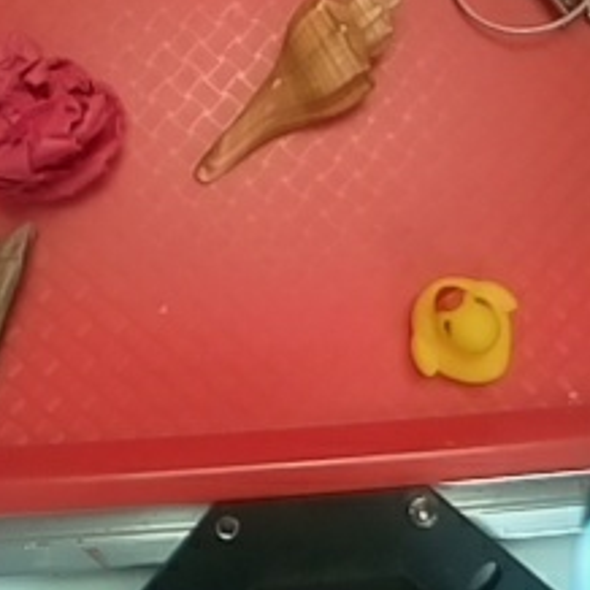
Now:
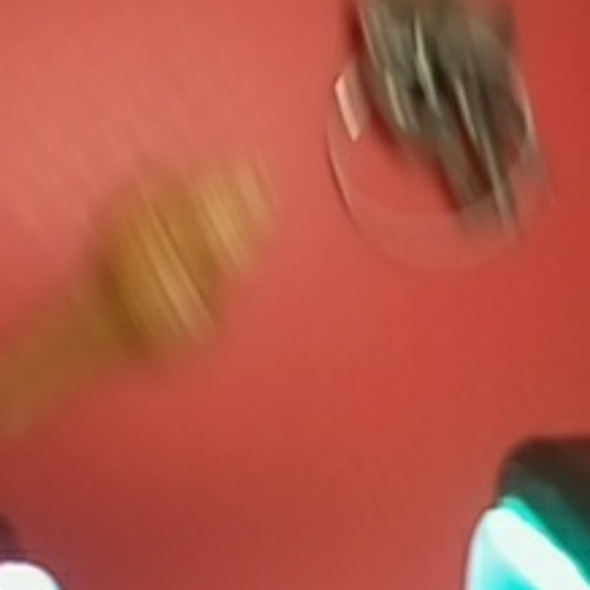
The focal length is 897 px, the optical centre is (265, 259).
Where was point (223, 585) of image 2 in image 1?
[383, 291]
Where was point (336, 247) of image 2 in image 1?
[457, 44]
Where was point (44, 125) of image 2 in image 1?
out of view
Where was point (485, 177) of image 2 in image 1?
out of view
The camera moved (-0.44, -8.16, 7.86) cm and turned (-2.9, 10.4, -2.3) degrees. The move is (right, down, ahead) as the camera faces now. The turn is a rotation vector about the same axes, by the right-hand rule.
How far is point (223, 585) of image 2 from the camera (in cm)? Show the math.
Match in image 1: (383, 291)
Lens distortion: small
Without the rotation = (383, 291) rotated by (2.9, -10.4, 2.3) degrees = (219, 247)
Disparity in y = 247 - 585 = -338 px
Pixels from centre = 247 - 259 = -12 px
Depth = (focal length * move down - pixels from centre * move ahead) / disparity = (897 * (-8.16) - (-12) * 7.86) / (-338) = (-7319.52 - (-94.32)) / (-338) = -7225.2 / (-338) = 21.4 cm
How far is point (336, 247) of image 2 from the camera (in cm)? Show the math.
Match in image 1: (457, 44)
Lens distortion: small
Without the rotation = (457, 44) rotated by (2.9, -10.4, 2.3) degrees = (302, 5)
Disparity in y = 5 - 247 = -242 px
Pixels from centre = 5 - 259 = -254 px
Depth = (focal length * move down - pixels from centre * move ahead) / disparity = (897 * (-8.16) - (-254) * 7.86) / (-242) = (-7319.52 - (-1996.44)) / (-242) = -5323.08 / (-242) = 22.0 cm
